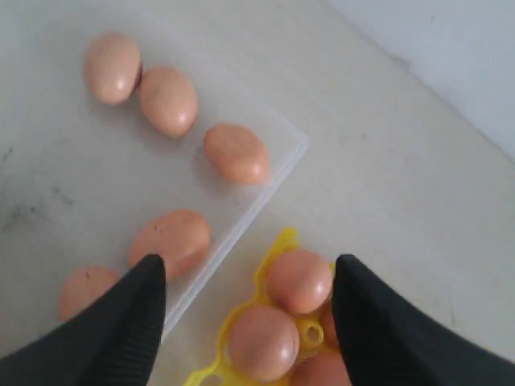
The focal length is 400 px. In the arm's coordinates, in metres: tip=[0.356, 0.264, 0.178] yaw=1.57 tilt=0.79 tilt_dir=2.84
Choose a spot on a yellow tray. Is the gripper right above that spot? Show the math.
Yellow tray: pixel (220, 373)
Where the gripper would land: (176, 313)
Offset right in the picture ≈ 0.029 m
Offset up in the picture ≈ -0.036 m
Picture right, in the arm's axes = (cos(yaw), sin(yaw)) = (cos(1.57), sin(1.57)) = (0.001, 1.000)
Picture up, in the arm's axes = (-sin(yaw), cos(yaw)) = (-1.000, 0.001)
Move = offset right × picture right + offset up × picture up = 0.029 × (0.001, 1.000) + (-0.036) × (-1.000, 0.001) = (0.036, 0.029) m
New position = tip + move = (0.356, 0.264) + (0.036, 0.029) = (0.392, 0.293) m
Length of the move = √(0.036² + 0.029²) = 0.046 m
Lined up (within 0.02 m)? 0.046 ≥ 0.02, so no
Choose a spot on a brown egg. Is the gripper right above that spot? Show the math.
Brown egg: pixel (263, 335)
Where the gripper would land: (176, 313)
Offset right in the picture ≈ 0.045 m
Offset up in the picture ≈ -0.014 m
Picture right, in the arm's axes = (cos(yaw), sin(yaw)) = (cos(1.57), sin(1.57)) = (0.001, 1.000)
Picture up, in the arm's axes = (-sin(yaw), cos(yaw)) = (-1.000, 0.001)
Move = offset right × picture right + offset up × picture up = 0.045 × (0.001, 1.000) + (-0.014) × (-1.000, 0.001) = (0.014, 0.045) m
New position = tip + move = (0.356, 0.264) + (0.014, 0.045) = (0.370, 0.309) m
Length of the move = √(0.014² + 0.045²) = 0.047 m
Lined up (within 0.02 m)? 0.047 ≥ 0.02, so no
